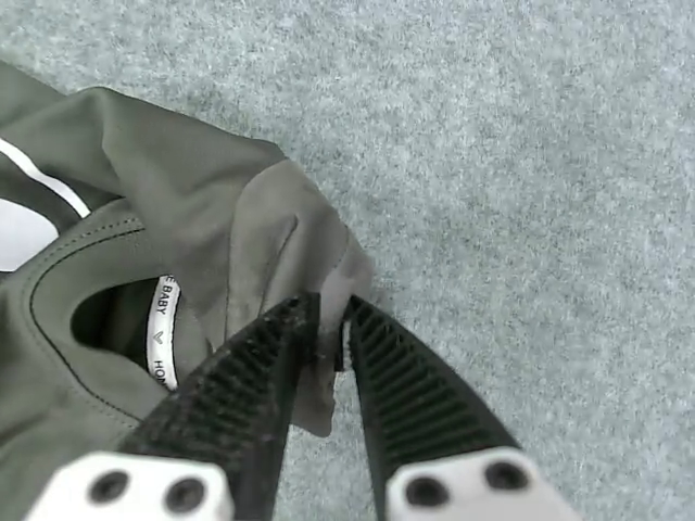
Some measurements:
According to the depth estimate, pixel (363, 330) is 0.124 meters from the camera.
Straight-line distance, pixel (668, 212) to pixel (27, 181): 0.305 meters.
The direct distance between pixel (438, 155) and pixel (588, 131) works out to 0.084 meters.
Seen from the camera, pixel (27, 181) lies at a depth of 0.190 meters.
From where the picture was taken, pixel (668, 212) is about 0.265 meters away.
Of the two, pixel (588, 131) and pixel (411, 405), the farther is pixel (588, 131).
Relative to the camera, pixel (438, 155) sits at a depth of 0.239 meters.
